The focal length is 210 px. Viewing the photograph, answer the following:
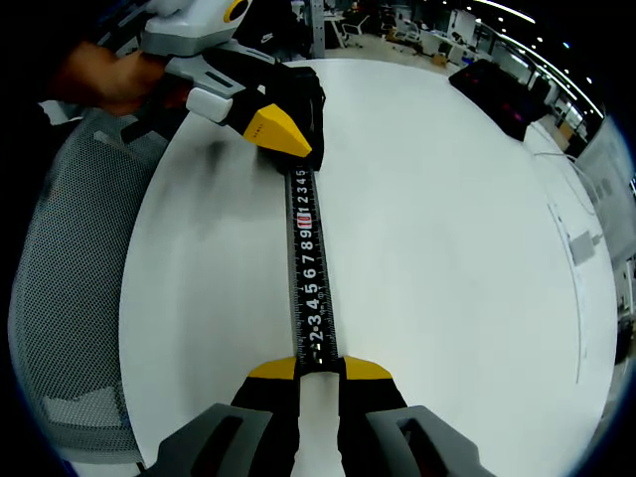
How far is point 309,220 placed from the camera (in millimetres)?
140

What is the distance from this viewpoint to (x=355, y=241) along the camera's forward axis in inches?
6.10

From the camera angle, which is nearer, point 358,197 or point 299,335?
point 299,335

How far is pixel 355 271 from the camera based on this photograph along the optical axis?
0.481ft

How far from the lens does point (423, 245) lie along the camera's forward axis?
0.15 meters

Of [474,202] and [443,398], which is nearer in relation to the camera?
[443,398]

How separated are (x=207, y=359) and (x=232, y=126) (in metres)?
0.17

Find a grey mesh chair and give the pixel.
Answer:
[60,299]

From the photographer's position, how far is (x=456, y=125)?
0.710 ft

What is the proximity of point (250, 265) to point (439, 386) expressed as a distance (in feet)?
0.55

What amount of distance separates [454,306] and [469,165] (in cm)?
16.6

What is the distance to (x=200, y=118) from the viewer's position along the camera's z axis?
0.25 m

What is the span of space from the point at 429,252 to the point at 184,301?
200 millimetres

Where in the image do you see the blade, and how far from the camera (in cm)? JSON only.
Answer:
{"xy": [306, 269], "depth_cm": 12.3}

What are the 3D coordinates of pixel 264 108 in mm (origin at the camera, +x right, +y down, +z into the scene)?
(-40, -103, 121)

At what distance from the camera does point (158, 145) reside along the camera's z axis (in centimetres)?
22.6

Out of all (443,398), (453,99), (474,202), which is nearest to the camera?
(443,398)

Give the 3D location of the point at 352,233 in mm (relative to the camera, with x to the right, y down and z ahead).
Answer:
(24, -15, 158)

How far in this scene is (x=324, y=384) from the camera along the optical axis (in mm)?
118
